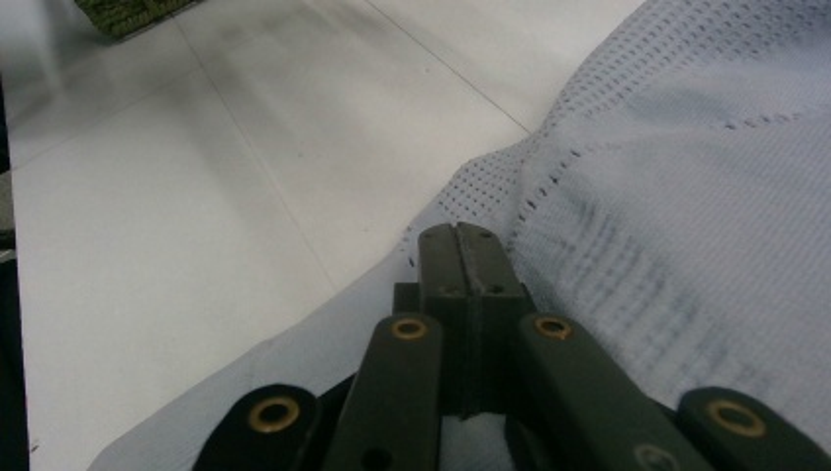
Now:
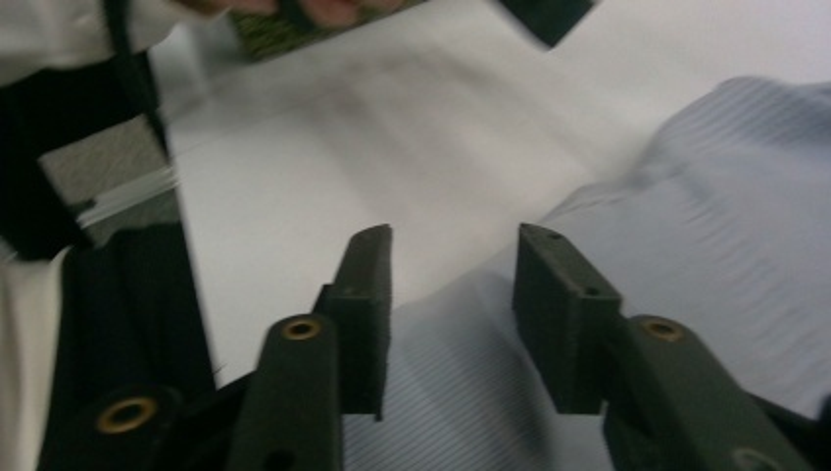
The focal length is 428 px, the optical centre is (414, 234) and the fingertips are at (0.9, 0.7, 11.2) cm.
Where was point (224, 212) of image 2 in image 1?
[63, 235]
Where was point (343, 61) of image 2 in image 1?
[218, 27]
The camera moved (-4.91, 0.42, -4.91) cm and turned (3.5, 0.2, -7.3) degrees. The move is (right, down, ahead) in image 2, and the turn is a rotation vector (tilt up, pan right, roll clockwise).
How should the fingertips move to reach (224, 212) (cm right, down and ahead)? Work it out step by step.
In image 1: (63, 235)
Lens distortion: small
With the camera's turn undone = (63, 235) rotated by (-3.5, -0.2, 7.3) degrees = (62, 216)
Disparity in x = 62 - 224 = -162 px
Pixels from centre = 62 - 414 = -352 px
Depth = (focal length * move right - pixels from centre * move ahead) / disparity = (428 * (-4.91) - (-352) * (-4.91)) / (-162) = (-2101.48 - 1728.32) / (-162) = -3829.8 / (-162) = 23.6 cm
Right of the camera = (x - centre x) * depth / focal length = (224 - 414) * 23.6 / 428 = -10.5 cm
Down from the camera = (y - centre y) * depth / focal length = (212 - 234) * 23.6 / 428 = -1.2 cm
From the fingertips = (right, down, depth) - fingertips = (-10.5, -1.2, 23.6) - (0.9, 0.7, 11.2) = (-11.4, -1.9, 12.4) cm
Between the fingers? no
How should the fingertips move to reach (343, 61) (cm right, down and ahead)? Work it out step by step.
In image 1: (218, 27)
Lens distortion: small
With the camera's turn undone = (218, 27) rotated by (-3.5, -0.2, 7.3) degrees = (247, 36)
Disparity in x = 247 - 343 = -96 px
Pixels from centre = 247 - 414 = -167 px
Depth = (focal length * move right - pixels from centre * move ahead) / disparity = (428 * (-4.91) - (-167) * (-4.91)) / (-96) = (-2101.48 - 819.97) / (-96) = -2921.45 / (-96) = 30.4 cm
Right of the camera = (x - centre x) * depth / focal length = (343 - 414) * 30.4 / 428 = -5.0 cm
Down from the camera = (y - centre y) * depth / focal length = (61 - 234) * 30.4 / 428 = -12.3 cm
From the fingertips = (right, down, depth) - fingertips = (-5.0, -12.3, 30.4) - (0.9, 0.7, 11.2) = (-5.9, -13.0, 19.2) cm
Between the fingers? no
